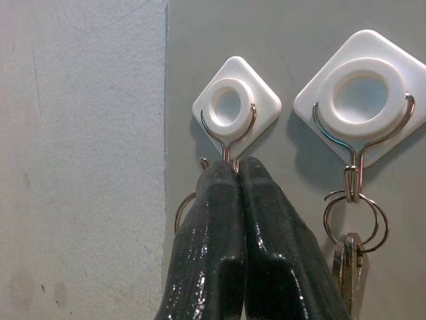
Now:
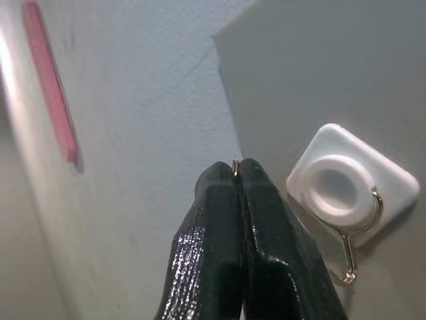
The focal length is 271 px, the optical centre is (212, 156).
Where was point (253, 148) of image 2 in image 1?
[175, 78]
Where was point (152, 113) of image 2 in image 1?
[91, 42]
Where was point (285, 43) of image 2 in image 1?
out of view
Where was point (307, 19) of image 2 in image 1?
out of view
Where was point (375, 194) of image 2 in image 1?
[253, 108]
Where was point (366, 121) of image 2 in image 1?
[260, 58]
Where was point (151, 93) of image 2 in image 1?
[96, 22]
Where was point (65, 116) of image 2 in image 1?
out of view
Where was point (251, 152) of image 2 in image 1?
[172, 82]
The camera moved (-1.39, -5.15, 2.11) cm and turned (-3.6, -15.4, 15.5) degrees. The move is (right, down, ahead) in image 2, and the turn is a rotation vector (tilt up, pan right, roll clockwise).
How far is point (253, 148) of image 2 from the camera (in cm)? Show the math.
Match in image 1: (175, 78)
Lens distortion: small
Without the rotation = (175, 78) rotated by (3.6, 15.4, -15.5) degrees = (225, 63)
Disparity in y = 63 - 148 = -85 px
Pixels from centre = 63 - 156 = -93 px
Depth = (focal length · move down - pixels from centre · move ahead) / disparity = (271 · (-5.15) - (-93) · 2.11) / (-85) = (-1395.65 - (-196.23)) / (-85) = -1199.42 / (-85) = 14.1 cm
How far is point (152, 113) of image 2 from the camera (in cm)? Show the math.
Match in image 1: (91, 42)
Lens distortion: small
Without the rotation = (91, 42) rotated by (3.6, 15.4, -15.5) degrees = (142, 58)
Disparity in y = 58 - 113 = -55 px
Pixels from centre = 58 - 156 = -98 px
Depth = (focal length · move down - pixels from centre · move ahead) / disparity = (271 · (-5.15) - (-98) · 2.11) / (-55) = (-1395.65 - (-206.78)) / (-55) = -1188.87 / (-55) = 21.6 cm
